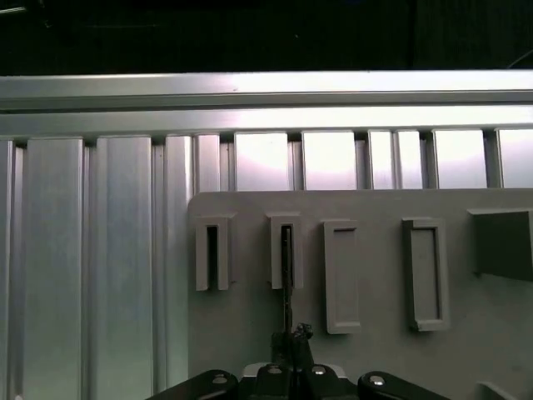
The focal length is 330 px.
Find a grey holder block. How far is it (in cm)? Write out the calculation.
Position in the image: (425, 237)
Endpoints: (422, 218), (430, 330)
Apparent size = √((430 - 422)² + (330 - 218)²) = 112 px
True size ≈ 5.9 cm
Depth = focal length · true size / apparent size = 330 · 5.9 / 112 = 17.4 cm
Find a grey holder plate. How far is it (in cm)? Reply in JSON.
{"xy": [402, 296], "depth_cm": 18.2}
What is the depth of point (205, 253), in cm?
15.8
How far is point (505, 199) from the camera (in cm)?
19.0
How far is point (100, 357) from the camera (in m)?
0.181
